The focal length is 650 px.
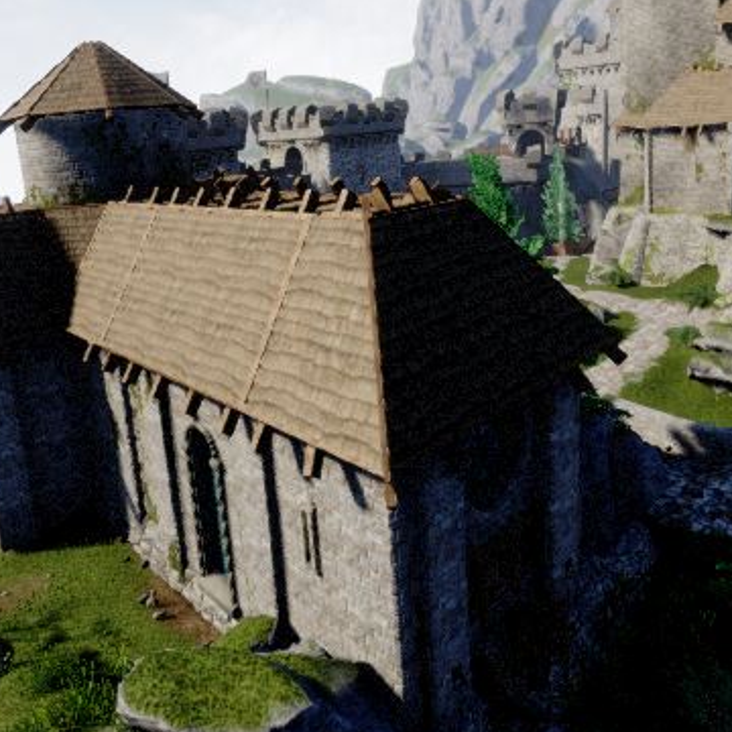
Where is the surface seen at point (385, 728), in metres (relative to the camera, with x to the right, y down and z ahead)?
(0.18, 5.46, 11.33)

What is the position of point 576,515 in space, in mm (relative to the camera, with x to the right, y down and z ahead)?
(4249, 2926, 14932)

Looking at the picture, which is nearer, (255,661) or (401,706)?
(255,661)

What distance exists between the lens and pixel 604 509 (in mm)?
16849

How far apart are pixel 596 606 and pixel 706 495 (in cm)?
616

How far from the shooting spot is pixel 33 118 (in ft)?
56.4

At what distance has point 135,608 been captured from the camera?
16.1 metres

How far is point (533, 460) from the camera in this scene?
45.4 feet

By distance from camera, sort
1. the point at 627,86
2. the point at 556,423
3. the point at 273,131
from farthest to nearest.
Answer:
the point at 273,131
the point at 627,86
the point at 556,423

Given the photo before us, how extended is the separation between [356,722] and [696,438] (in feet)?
51.5

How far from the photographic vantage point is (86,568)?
17459mm

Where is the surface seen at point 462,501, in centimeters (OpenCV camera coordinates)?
(151, 212, 1163)

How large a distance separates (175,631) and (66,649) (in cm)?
238

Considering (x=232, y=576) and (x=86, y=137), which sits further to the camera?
(x=86, y=137)

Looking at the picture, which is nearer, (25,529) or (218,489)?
(218,489)

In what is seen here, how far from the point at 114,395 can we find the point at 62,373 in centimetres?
266

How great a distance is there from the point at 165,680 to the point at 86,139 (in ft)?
47.4

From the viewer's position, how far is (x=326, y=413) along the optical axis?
10563 mm

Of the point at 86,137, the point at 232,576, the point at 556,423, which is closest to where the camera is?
the point at 556,423

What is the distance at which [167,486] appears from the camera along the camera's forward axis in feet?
52.1

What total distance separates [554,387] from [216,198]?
9911 mm

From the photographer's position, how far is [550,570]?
578 inches

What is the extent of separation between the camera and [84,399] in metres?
18.9
